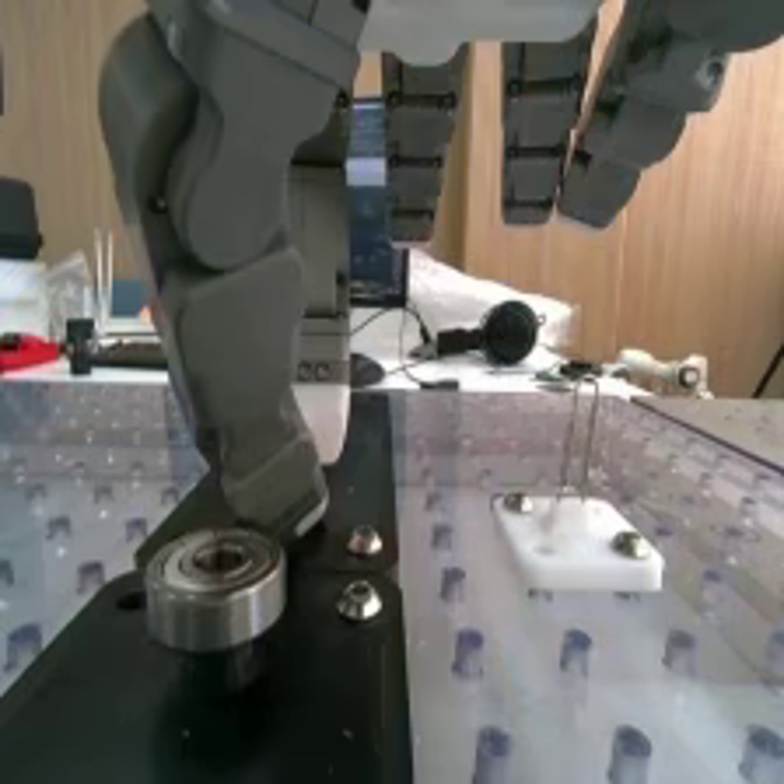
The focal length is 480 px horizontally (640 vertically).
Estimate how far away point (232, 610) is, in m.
0.078
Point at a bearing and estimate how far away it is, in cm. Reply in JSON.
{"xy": [215, 593], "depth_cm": 7.8}
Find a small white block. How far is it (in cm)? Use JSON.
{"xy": [575, 547], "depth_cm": 13.6}
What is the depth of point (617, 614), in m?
0.121
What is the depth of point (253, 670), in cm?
8.7
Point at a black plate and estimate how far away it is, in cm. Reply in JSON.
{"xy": [351, 701], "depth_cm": 8.2}
